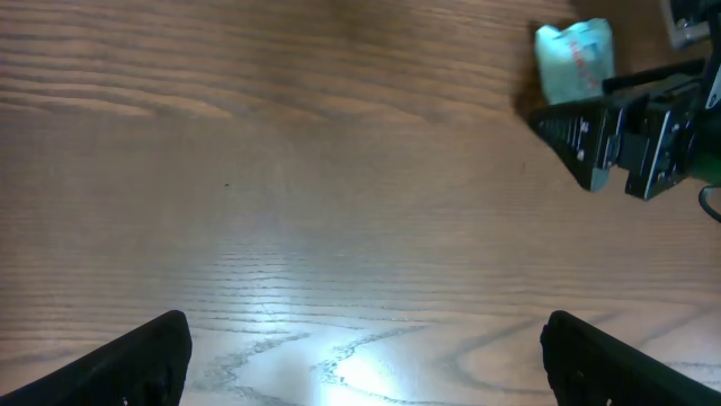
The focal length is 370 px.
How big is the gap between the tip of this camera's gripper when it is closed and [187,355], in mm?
48

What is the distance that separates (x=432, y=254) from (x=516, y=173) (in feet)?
0.356

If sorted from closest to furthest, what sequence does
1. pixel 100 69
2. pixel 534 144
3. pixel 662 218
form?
pixel 100 69, pixel 534 144, pixel 662 218

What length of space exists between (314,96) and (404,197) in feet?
0.379

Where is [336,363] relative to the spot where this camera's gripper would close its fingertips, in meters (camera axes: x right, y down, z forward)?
(-0.023, 0.107, 0.227)

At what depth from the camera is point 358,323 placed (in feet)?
1.059

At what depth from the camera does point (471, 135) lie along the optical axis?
0.328 m

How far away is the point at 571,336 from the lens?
0.081 meters

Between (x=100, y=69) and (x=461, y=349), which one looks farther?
(x=461, y=349)

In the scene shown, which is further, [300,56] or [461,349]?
[461,349]

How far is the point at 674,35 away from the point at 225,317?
37.0 centimetres

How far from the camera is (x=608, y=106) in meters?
0.225

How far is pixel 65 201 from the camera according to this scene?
28.3 cm

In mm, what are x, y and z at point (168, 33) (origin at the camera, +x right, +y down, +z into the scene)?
(-154, -135, 287)

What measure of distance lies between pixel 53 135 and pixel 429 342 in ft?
1.157

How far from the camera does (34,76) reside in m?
0.275

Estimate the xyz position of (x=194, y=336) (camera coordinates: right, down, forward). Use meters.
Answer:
(-0.141, 0.110, 0.303)

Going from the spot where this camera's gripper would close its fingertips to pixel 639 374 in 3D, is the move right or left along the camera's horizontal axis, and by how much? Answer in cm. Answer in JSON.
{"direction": "right", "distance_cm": 4.8}

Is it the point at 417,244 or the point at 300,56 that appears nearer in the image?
the point at 300,56

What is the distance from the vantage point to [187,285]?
30.0cm

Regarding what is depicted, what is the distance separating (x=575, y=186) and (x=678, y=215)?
0.122 meters

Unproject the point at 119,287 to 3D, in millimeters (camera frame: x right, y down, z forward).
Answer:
(-196, 67, 292)

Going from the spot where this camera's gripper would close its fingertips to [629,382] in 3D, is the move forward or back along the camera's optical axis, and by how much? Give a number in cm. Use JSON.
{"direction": "back", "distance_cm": 3.2}

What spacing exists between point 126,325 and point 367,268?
202 mm

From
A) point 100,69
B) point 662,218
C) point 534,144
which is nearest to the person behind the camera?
point 100,69

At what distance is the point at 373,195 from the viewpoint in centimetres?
31.8

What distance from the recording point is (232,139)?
0.979ft
